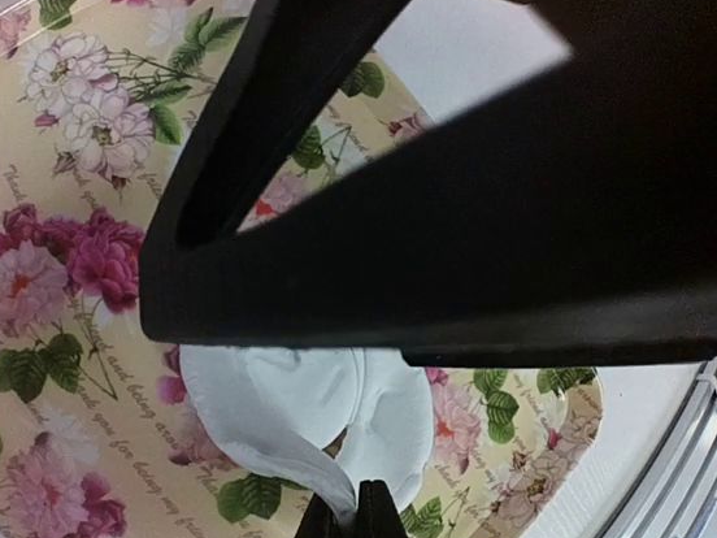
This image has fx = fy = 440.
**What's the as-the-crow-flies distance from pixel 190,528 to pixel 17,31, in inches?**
approximately 7.8 in

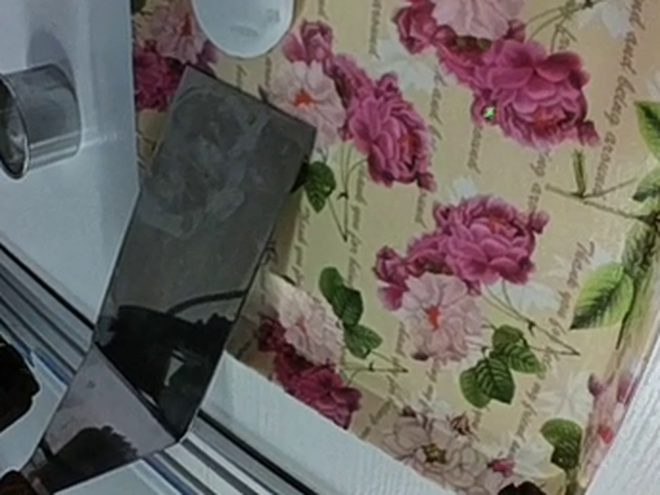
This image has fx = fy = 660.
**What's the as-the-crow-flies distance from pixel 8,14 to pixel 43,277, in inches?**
approximately 7.4 in

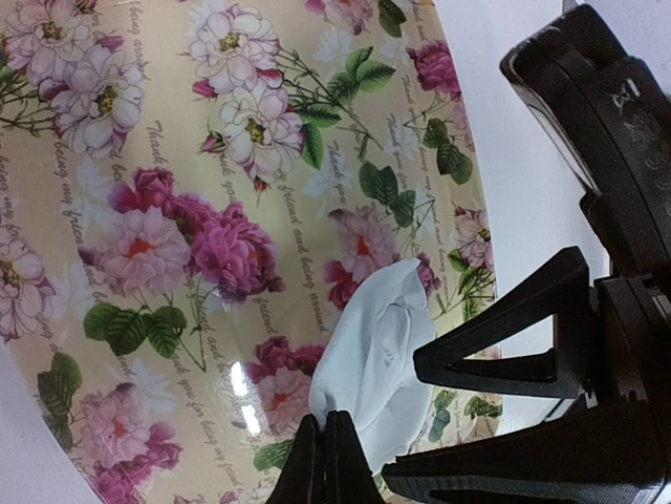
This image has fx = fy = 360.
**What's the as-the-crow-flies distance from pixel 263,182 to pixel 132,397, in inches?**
approximately 3.7 in

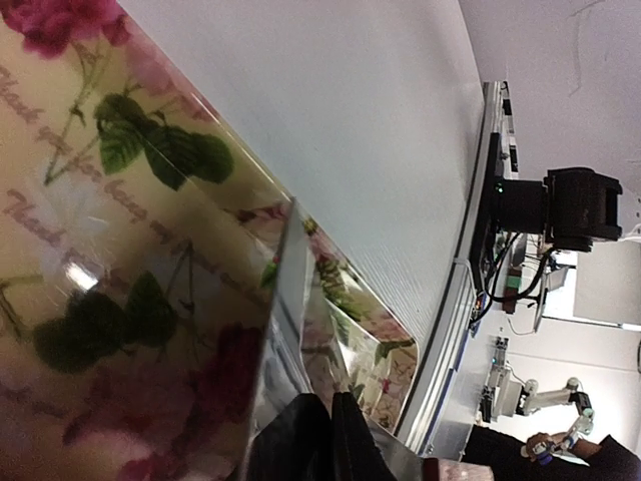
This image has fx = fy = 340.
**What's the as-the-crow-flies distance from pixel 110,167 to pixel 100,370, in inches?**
approximately 1.8 in

